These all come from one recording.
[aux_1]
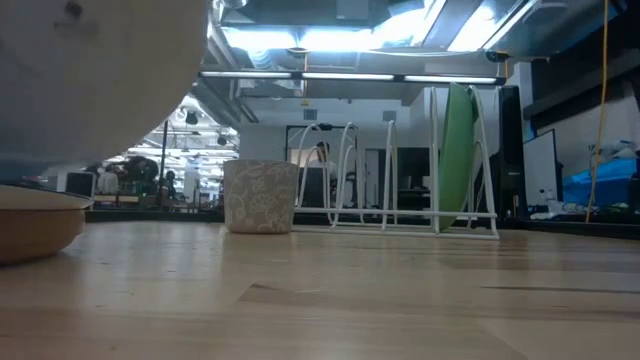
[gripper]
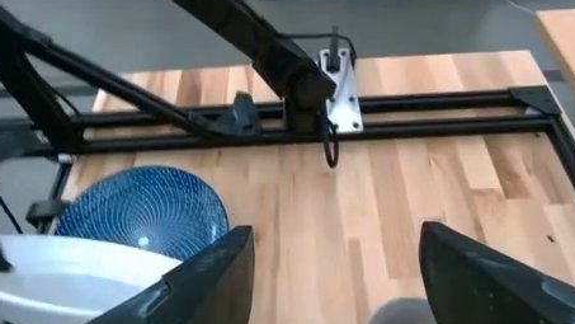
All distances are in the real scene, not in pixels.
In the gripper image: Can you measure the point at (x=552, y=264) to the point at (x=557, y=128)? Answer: 8.7 inches
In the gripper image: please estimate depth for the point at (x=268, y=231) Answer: 21.6 inches
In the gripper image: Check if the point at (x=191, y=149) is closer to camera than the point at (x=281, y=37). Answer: no
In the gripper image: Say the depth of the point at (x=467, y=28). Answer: 75.5 inches
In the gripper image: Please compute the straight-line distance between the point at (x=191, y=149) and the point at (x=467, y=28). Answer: 67.6 inches
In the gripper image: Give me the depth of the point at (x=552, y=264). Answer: 19.2 inches
